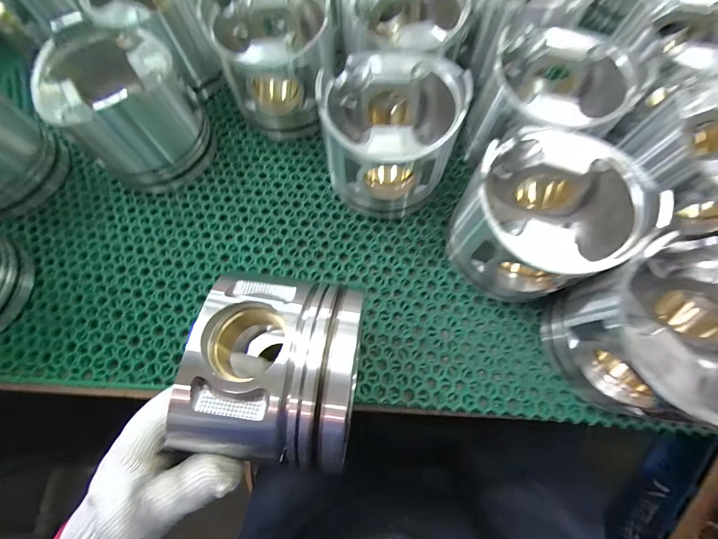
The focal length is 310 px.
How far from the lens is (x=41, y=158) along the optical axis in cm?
31.0

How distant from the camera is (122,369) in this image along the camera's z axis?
262mm

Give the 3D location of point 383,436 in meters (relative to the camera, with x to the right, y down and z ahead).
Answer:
(0.033, 0.225, 0.415)

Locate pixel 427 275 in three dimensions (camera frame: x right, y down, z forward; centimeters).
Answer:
(6.4, 0.6, 28.4)

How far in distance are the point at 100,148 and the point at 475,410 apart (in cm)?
38.6

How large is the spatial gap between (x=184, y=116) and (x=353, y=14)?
0.619ft

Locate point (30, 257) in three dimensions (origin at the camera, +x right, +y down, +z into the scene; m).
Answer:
(-0.306, -0.012, 0.289)

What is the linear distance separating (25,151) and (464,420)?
0.585m

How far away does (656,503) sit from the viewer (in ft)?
2.236

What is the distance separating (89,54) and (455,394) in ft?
1.447

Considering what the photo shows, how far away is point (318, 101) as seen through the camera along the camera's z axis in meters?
0.225

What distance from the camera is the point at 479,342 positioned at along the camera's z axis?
265mm

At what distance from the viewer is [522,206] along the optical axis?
0.845ft

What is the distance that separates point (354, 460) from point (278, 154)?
1.236 feet

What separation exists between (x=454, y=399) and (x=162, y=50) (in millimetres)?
385

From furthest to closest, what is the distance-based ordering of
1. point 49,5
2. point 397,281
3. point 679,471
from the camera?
point 679,471 > point 49,5 > point 397,281

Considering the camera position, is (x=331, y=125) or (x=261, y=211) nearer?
(x=331, y=125)

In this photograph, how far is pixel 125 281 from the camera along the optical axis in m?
0.288

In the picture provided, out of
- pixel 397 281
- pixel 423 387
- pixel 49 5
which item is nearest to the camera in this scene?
pixel 423 387

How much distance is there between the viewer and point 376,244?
0.970ft

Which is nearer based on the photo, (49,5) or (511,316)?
(511,316)

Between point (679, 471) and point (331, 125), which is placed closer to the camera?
point (331, 125)

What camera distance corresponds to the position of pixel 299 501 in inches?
13.73
